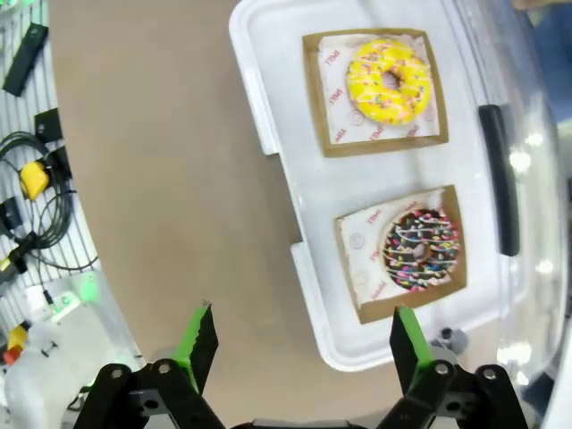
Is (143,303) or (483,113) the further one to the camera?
(143,303)

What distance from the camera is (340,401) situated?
16.26 inches

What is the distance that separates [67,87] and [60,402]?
17.19 inches

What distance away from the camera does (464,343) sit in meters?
0.328

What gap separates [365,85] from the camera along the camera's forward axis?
0.296 meters

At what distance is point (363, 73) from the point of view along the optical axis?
11.60 inches

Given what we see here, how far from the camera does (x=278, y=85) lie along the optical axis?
1.058ft

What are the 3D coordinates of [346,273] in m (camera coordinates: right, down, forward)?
(0.068, 0.057, 0.361)

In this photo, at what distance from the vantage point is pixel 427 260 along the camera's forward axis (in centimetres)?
32.7

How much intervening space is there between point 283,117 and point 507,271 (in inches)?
14.08

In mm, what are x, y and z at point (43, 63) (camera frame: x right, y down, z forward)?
(-467, -306, 435)

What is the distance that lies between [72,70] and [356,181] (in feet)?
1.247

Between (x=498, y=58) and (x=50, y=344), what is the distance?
2.461 feet

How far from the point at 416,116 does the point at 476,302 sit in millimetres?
252

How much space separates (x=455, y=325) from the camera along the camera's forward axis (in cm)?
36.1

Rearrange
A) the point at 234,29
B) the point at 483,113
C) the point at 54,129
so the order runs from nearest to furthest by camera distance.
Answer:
the point at 483,113
the point at 234,29
the point at 54,129

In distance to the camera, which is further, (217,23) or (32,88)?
(32,88)

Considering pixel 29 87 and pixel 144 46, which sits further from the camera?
pixel 29 87

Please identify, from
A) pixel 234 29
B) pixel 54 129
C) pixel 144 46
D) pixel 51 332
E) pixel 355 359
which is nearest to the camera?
pixel 234 29

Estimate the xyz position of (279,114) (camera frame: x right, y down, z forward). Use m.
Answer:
(-0.008, -0.114, 0.329)

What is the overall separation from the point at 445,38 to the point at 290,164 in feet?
0.816

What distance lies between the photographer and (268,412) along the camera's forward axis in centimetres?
41.4

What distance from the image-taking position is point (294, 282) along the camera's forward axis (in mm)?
373
